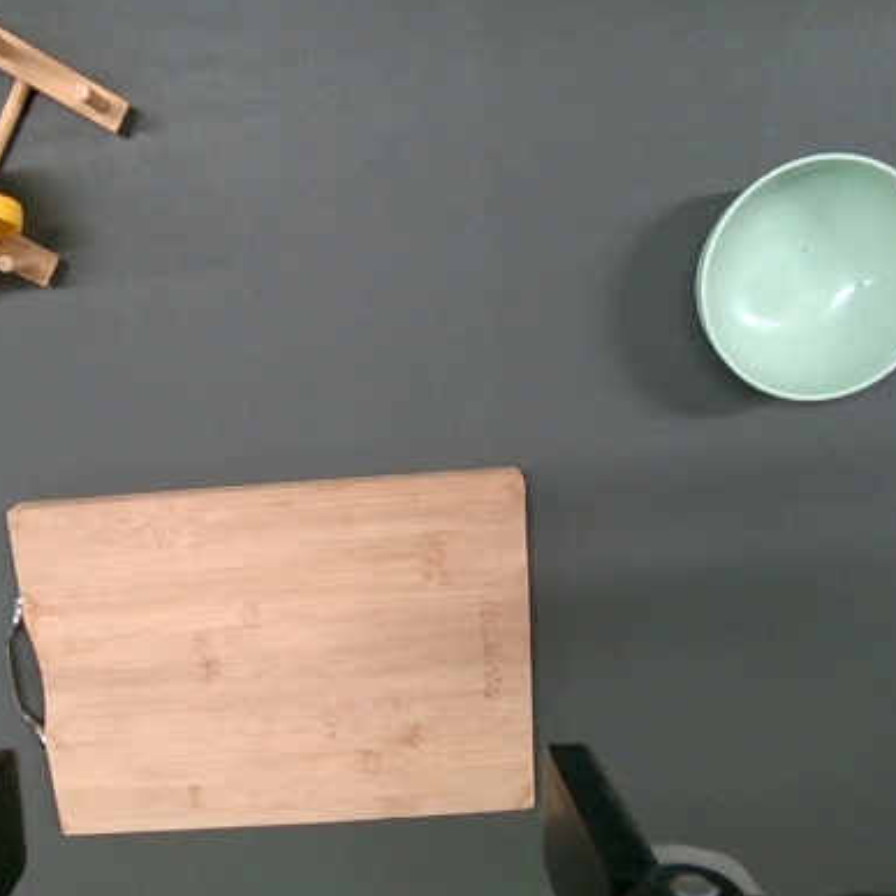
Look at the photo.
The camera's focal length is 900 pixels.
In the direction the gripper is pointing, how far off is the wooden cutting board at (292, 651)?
Something like 0.421 m.

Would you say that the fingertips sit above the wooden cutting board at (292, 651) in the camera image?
No.

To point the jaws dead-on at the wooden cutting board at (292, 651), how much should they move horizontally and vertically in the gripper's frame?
It's 0.023 m left and 0.097 m down.

